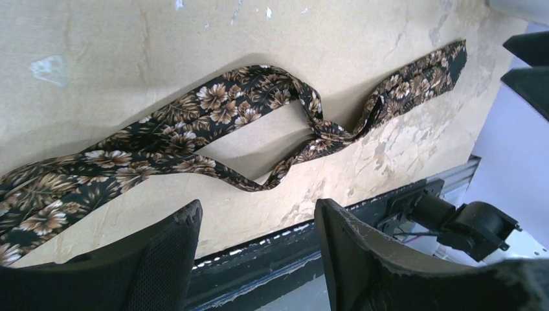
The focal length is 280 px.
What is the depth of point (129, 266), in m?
0.07
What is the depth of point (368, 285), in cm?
7.9
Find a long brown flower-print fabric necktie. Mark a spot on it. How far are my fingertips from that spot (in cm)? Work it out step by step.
Where the fingertips would meet: at (264, 205), depth: about 14.8 cm
Long brown flower-print fabric necktie: at (57, 188), depth: about 17.8 cm
Ahead = object depth - fingertip depth = 17.8 - 14.8 = 3.0 cm
Right of the fingertips: about -13.5 cm
Down from the fingertips: about -0.6 cm
Straight-line distance = sqrt(ahead^2 + right^2 + down^2) = sqrt(3.0^2 + (-13.5)^2 + (-0.6)^2) = 13.8 cm
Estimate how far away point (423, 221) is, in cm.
51.2
